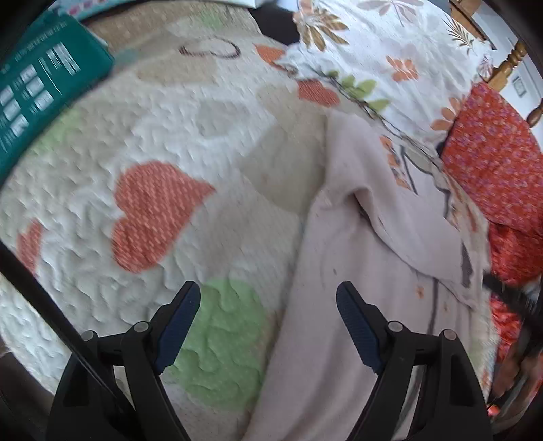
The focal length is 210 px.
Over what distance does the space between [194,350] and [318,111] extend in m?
0.326

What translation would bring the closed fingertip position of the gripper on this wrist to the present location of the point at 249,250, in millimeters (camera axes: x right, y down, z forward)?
(-14, -17, 29)

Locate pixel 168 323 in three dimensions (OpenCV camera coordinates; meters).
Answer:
(-0.040, 0.039, 0.071)

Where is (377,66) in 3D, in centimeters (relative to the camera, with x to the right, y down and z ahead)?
(20.4, -30.0, 26.2)

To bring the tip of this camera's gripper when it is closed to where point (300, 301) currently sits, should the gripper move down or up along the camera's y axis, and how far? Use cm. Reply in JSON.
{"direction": "down", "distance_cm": 2.3}

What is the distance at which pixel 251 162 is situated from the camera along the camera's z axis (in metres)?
0.188

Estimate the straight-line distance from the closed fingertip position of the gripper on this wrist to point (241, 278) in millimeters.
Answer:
26

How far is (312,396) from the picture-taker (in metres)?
0.126

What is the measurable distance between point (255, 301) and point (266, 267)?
0.028m

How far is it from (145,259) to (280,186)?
13.6 centimetres

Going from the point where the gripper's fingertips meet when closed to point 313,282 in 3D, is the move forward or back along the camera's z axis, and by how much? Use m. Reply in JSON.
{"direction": "forward", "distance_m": 0.038}

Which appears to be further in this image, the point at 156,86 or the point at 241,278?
the point at 156,86

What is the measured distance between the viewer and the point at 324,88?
0.306 meters

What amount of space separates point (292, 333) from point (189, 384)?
85mm

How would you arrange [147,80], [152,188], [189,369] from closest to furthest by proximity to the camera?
1. [189,369]
2. [152,188]
3. [147,80]

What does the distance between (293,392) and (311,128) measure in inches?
11.51

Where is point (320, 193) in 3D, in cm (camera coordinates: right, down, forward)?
(5.1, -3.4, 20.2)

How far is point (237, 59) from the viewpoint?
25.4 cm

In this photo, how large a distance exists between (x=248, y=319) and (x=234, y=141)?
6.22 inches

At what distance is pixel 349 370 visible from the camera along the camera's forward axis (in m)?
0.144

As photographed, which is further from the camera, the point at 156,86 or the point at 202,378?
the point at 156,86

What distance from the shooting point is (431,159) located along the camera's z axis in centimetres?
36.6

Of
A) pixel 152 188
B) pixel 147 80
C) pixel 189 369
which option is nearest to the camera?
pixel 189 369

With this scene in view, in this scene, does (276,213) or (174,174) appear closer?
(174,174)

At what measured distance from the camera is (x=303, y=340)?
0.143 metres

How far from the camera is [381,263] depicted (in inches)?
8.24

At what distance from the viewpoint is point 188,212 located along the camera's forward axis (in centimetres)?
14.9
